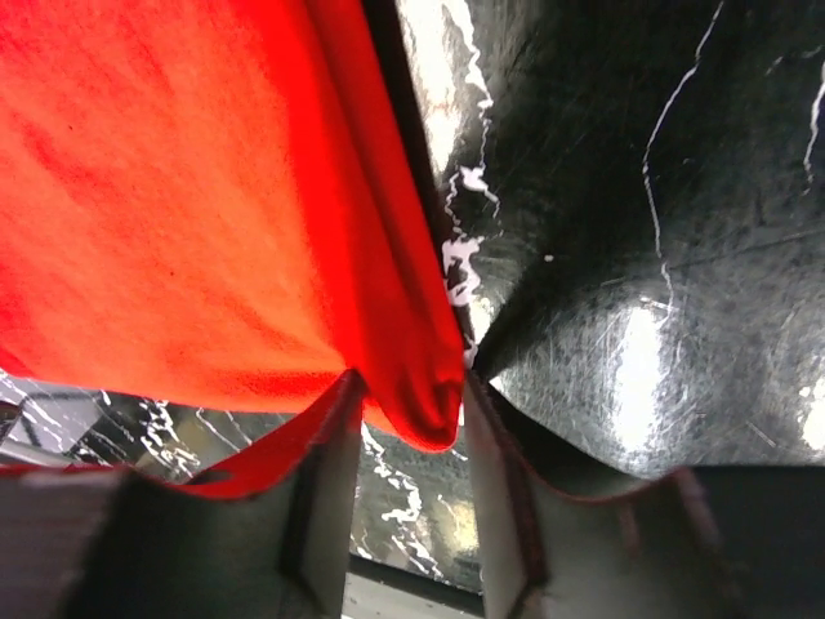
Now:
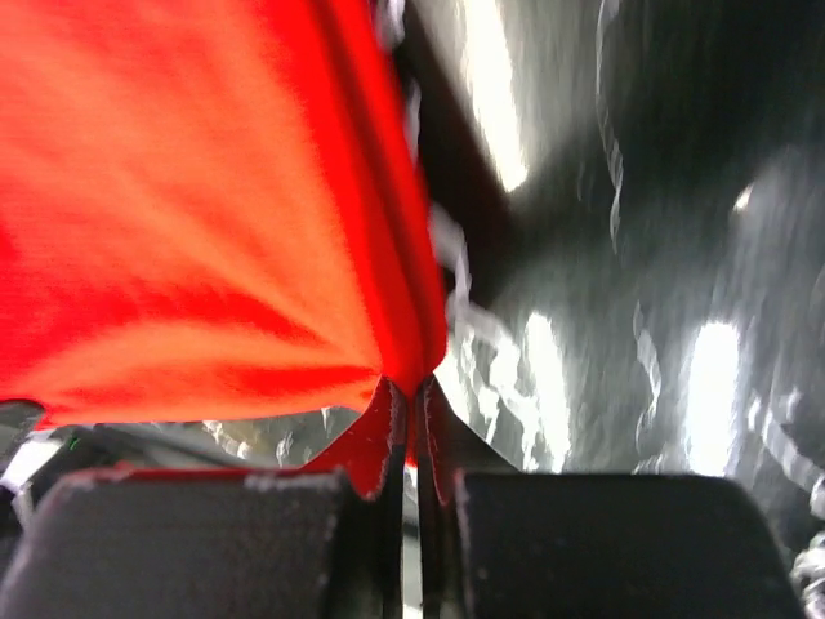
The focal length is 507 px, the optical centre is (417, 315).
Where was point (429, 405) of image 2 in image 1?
on the gripper
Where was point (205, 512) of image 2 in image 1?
on the gripper
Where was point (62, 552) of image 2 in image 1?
on the gripper
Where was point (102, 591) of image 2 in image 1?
on the gripper
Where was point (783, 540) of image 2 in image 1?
on the gripper
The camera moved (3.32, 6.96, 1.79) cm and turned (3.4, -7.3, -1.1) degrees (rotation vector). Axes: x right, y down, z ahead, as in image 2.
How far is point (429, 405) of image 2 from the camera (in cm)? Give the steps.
Match in image 1: it moves with the camera, so can't triangulate
Depth ≈ 11.1 cm
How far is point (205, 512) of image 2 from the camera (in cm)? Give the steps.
Match in image 1: it moves with the camera, so can't triangulate
Depth ≈ 3.2 cm
